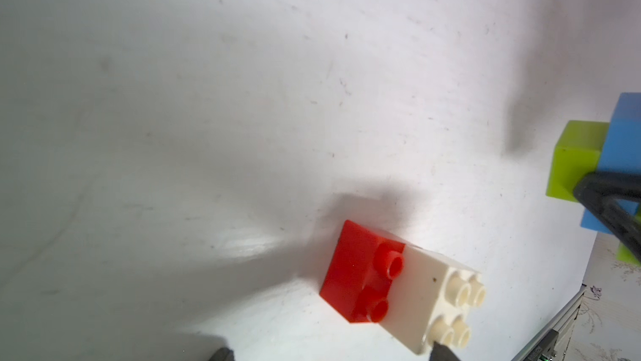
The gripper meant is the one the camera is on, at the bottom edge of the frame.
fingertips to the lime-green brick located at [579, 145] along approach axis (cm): 8.5
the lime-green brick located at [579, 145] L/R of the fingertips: right
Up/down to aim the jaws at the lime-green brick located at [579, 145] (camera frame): up
